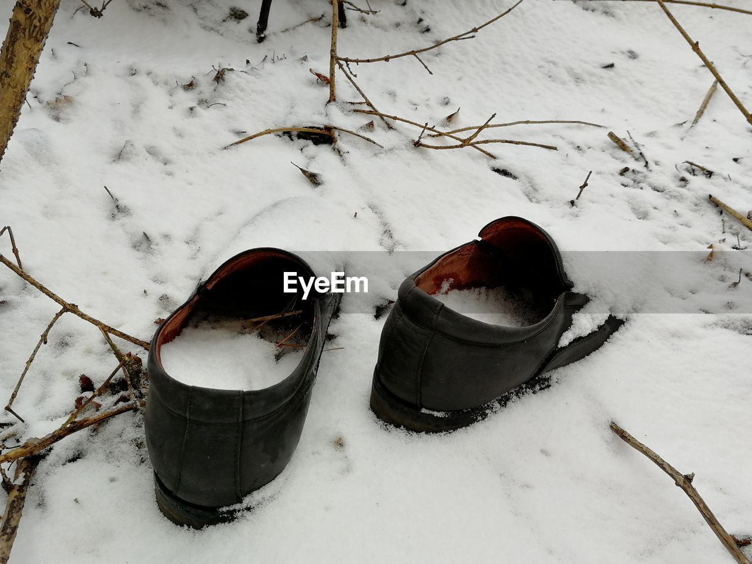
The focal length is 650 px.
<question>Need depth of the stitched seam on shoe at (238, 447) from the camera. [inches] Roughly is fine. Format: JSON</question>
<answer>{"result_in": 13}</answer>
<question>Could you estimate how far the thin brown stick at (527, 123) is from the camera? [inches] Roughly is fine. Format: JSON</question>
<answer>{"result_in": 23}</answer>
<question>How far does the pair of leather shoes at (404, 378) sit from the thin brown stick at (527, 123)? [inches] Roughly is fine. Format: JSON</question>
<answer>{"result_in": 12}</answer>
<question>Can you tell how far the pair of leather shoes is from the camera? [inches] Roughly is fine. Format: JSON</question>
<answer>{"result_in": 16}</answer>
